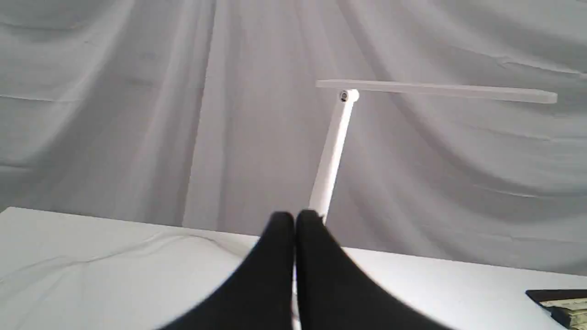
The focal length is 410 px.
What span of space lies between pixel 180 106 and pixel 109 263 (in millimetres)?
847

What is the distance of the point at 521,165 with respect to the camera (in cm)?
160.7

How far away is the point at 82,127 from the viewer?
144.1 centimetres

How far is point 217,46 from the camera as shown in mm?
1377

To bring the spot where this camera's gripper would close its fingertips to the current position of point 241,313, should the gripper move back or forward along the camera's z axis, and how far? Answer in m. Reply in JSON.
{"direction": "back", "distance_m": 0.056}

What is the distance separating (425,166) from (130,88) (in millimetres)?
1123

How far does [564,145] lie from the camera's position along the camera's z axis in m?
1.583

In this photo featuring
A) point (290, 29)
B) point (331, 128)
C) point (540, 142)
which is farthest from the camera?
point (540, 142)

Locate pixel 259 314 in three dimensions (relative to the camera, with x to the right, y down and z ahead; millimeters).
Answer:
(-5, 27, 65)

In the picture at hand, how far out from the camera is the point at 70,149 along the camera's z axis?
1.461m

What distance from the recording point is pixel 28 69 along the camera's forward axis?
1.407m

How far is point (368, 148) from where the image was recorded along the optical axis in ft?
5.166

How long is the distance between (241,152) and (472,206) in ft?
3.092

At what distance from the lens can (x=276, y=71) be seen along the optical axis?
4.626 ft

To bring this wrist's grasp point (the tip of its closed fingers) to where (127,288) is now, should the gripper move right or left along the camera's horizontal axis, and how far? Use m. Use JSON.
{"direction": "left", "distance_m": 0.229}

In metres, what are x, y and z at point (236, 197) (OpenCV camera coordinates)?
(-0.190, 0.205, 1.500)

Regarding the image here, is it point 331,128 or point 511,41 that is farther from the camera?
point 511,41

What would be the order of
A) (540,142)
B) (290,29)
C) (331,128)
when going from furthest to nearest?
(540,142) → (290,29) → (331,128)

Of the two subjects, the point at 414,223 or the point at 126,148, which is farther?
the point at 414,223

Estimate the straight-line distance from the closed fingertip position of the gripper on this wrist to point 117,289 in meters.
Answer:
0.550

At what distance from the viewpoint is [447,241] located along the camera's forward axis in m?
1.687

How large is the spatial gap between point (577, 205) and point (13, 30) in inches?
84.83

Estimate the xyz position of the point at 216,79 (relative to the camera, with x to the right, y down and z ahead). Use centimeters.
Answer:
(-24.6, -20.7, 140.2)

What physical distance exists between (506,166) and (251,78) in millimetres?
1034

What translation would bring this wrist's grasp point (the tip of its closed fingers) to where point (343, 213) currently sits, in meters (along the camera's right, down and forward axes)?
(0.208, 0.250, 1.467)

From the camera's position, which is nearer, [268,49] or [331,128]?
[331,128]

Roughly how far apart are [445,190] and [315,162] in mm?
556
